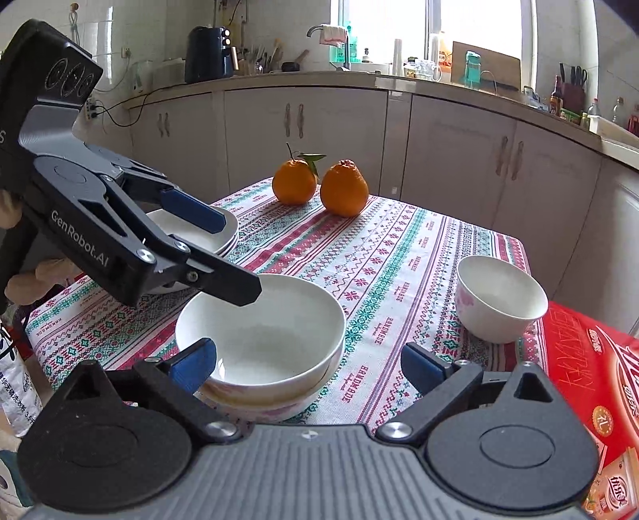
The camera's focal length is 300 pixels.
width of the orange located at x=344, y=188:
7.9 cm.
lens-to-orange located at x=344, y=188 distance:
45.5 cm.
